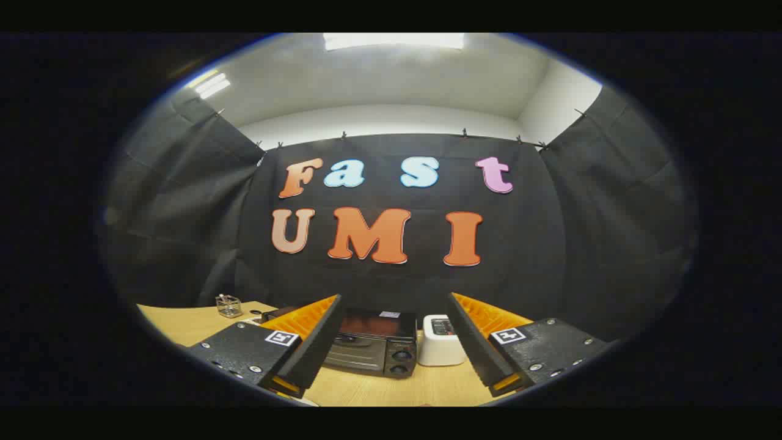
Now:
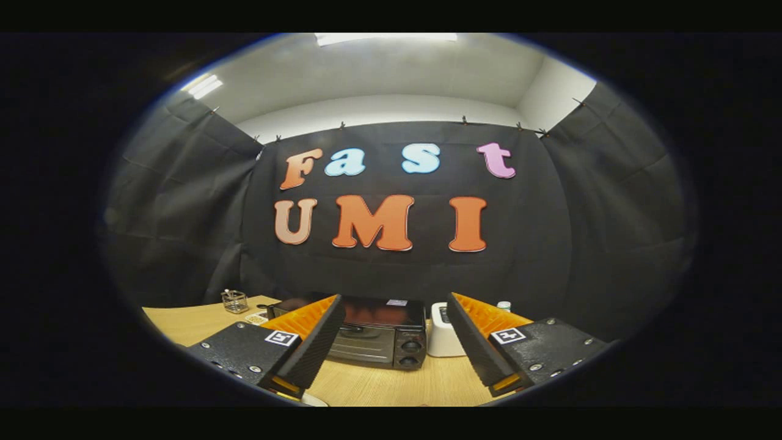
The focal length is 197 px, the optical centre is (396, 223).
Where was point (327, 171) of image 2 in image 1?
[326, 181]
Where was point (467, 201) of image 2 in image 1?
[463, 216]
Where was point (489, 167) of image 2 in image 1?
[487, 182]
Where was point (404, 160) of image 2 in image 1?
[403, 173]
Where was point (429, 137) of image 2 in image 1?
[428, 150]
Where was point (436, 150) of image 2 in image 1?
[435, 164]
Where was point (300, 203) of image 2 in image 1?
[298, 212]
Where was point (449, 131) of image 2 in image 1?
[449, 144]
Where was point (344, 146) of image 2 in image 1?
[344, 157]
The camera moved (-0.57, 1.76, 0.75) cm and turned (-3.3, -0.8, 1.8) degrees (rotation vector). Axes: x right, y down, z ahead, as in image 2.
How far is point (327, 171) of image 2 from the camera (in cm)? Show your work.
Same point in image 1: (326, 181)
Lens distortion: too large to triangulate
Depth by eye ≈ 105.0 cm
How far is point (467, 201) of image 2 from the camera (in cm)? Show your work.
Same point in image 1: (463, 216)
Lens distortion: small
Corrected for the turn = (463, 216) rotated by (3.3, 0.8, -1.8) degrees = (466, 202)
Disparity in x = 466 − 467 = -1 px, too small to triangulate
Depth by eye ≈ 89.1 cm
